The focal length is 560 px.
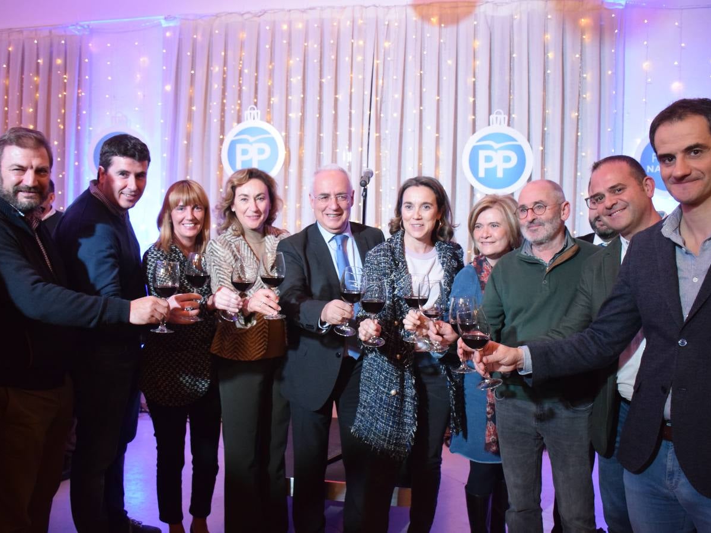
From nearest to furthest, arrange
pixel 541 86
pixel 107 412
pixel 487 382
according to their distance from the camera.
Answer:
pixel 487 382 → pixel 107 412 → pixel 541 86

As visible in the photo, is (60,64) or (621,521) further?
(60,64)

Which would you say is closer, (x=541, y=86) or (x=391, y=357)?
(x=391, y=357)

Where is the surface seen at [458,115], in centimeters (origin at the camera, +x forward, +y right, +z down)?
(557, 102, -150)

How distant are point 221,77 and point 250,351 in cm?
417

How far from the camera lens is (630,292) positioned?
5.82 feet

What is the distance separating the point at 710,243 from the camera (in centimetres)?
157

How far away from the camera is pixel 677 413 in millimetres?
1548

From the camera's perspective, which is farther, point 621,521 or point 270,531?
point 270,531

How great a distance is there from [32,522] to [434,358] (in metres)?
1.82

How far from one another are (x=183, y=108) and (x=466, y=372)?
494 centimetres

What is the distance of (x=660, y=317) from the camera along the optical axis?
5.30 ft

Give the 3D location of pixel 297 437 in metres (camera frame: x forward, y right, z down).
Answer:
(2.71, -0.28, 0.83)

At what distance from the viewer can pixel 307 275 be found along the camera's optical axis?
8.93 feet

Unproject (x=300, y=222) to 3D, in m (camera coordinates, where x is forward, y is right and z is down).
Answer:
(5.90, -0.57, -0.46)

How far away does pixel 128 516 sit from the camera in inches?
126

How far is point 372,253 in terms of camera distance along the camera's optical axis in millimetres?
2695

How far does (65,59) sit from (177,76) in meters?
1.35

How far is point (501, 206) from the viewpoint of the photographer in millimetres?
2825

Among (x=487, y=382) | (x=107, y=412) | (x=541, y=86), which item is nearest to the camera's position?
(x=487, y=382)

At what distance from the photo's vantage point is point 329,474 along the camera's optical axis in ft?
10.9

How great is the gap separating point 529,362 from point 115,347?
1.76 metres

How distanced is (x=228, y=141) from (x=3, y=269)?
4077mm
